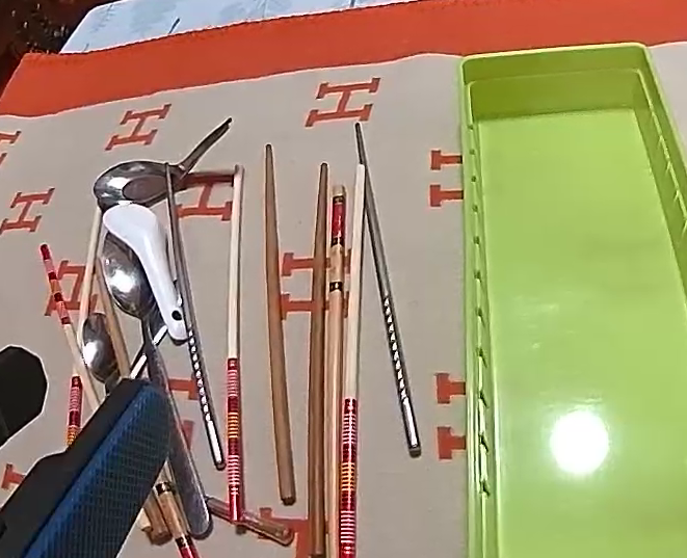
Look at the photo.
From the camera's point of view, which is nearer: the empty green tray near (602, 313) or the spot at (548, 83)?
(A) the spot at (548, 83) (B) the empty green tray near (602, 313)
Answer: B
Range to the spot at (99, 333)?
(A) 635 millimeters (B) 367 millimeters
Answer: B
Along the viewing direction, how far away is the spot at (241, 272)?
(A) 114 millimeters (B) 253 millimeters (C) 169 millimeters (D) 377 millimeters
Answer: D
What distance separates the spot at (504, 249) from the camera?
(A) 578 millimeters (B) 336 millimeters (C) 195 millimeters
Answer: B
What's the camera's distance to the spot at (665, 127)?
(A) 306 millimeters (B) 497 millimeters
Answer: A
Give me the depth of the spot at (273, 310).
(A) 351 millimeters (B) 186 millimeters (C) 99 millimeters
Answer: A
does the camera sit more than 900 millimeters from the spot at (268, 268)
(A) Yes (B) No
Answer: B
